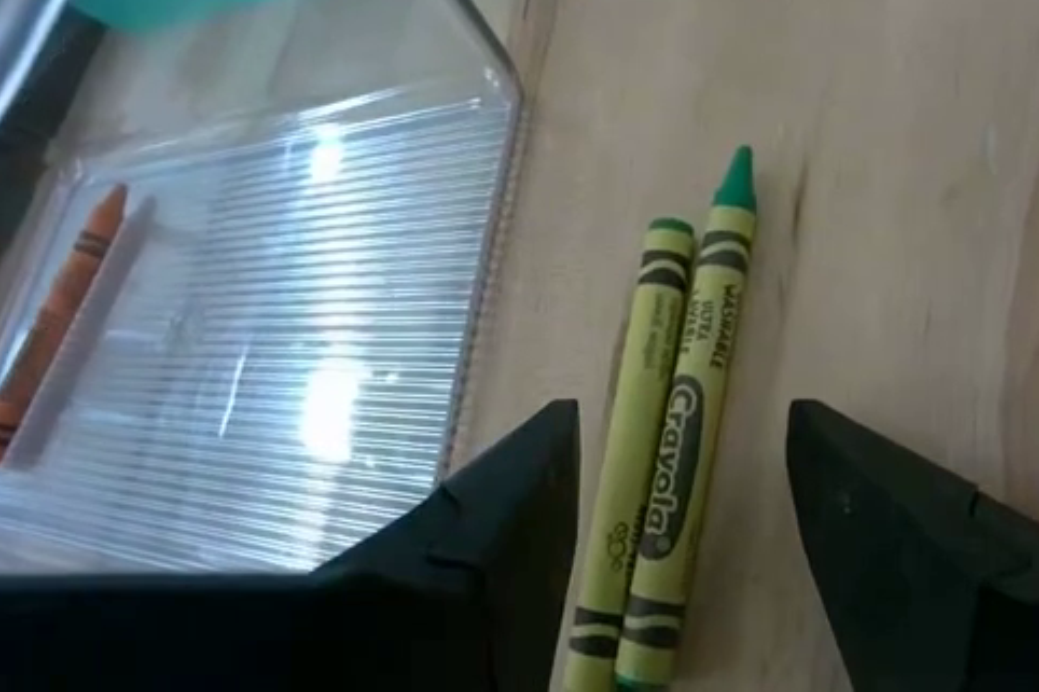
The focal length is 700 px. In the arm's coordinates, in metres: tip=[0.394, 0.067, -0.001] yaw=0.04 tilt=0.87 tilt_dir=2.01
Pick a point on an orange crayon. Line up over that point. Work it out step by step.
Orange crayon: at (74, 279)
Going straight down, the gripper lands at: (695, 436)
Gap right in the image: about -0.204 m
Gap up in the image: about 0.072 m
Image right, in the arm's axes = (cos(yaw), sin(yaw)) = (cos(0.04), sin(0.04)) = (0.999, 0.040)
Image up, in the arm's axes = (-sin(yaw), cos(yaw)) = (-0.040, 0.999)
Move = gap right * image right + gap up * image up = -0.204 * (0.999, 0.040) + 0.072 * (-0.040, 0.999) = (-0.207, 0.064) m
Target = tip + move = (0.394, 0.067) + (-0.207, 0.064) = (0.187, 0.131) m
Length of the move = sqrt((-0.207)^2 + 0.064^2) = 0.217 m
Lined up to begin with (within 0.02 m)? 0.217 >= 0.02, so no
